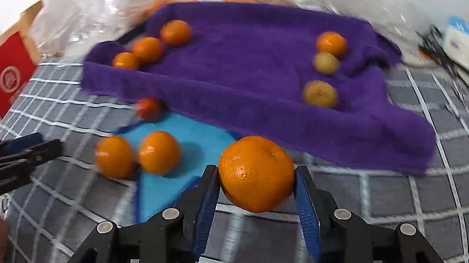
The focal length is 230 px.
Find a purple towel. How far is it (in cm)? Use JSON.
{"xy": [241, 74], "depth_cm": 23.0}
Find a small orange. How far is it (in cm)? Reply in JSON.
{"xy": [257, 172], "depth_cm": 9.9}
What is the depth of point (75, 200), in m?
0.130
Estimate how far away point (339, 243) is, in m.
0.064
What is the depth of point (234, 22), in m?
0.319
